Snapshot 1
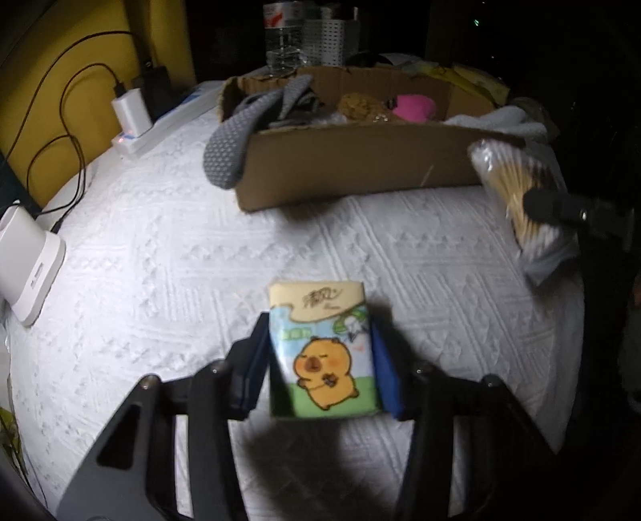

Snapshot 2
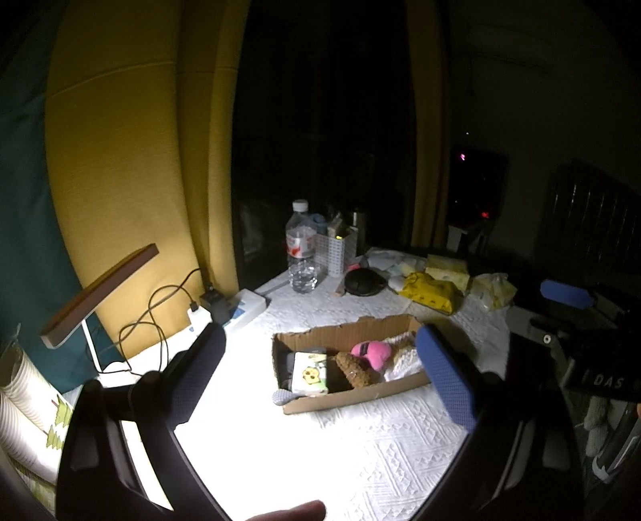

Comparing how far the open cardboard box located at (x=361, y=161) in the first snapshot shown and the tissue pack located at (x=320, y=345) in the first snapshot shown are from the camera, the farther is the open cardboard box.
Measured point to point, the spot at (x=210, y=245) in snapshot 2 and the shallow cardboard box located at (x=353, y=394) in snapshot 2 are 34.2 centimetres apart.
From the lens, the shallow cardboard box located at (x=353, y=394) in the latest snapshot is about 30.1 centimetres away.
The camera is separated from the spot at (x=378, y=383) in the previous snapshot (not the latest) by 9.1 centimetres.
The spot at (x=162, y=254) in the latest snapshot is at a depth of 33.7 centimetres.
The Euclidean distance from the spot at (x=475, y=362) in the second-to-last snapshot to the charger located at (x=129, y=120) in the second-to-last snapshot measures 38.8 centimetres.
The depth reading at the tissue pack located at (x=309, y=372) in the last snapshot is 30.6 centimetres.
